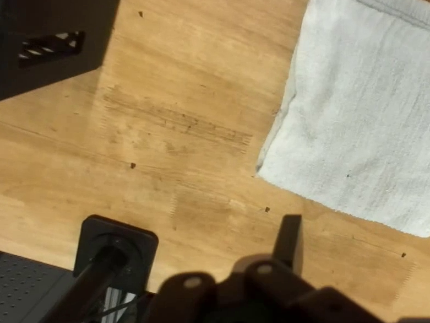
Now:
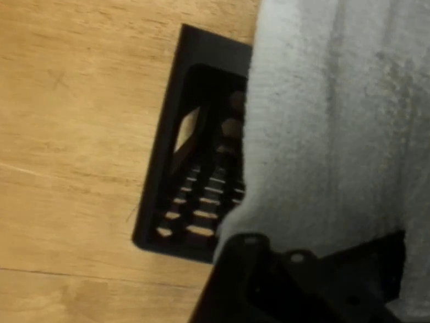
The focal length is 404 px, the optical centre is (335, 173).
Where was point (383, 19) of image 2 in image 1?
out of view
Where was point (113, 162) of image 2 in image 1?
out of view
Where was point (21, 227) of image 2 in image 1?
out of view
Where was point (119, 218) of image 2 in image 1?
out of view
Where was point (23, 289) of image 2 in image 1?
out of view
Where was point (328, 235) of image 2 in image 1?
out of view
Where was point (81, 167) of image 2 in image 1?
out of view
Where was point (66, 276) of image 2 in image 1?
out of view
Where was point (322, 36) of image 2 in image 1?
out of view
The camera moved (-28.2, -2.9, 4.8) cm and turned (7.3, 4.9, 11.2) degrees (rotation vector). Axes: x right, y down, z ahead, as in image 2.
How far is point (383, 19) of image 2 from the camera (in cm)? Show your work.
Match in image 1: out of view, so can't triangulate
Depth by eye ≈ 13.7 cm
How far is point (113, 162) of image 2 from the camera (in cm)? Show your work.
Match in image 1: out of view, so can't triangulate
Depth by eye ≈ 25.9 cm
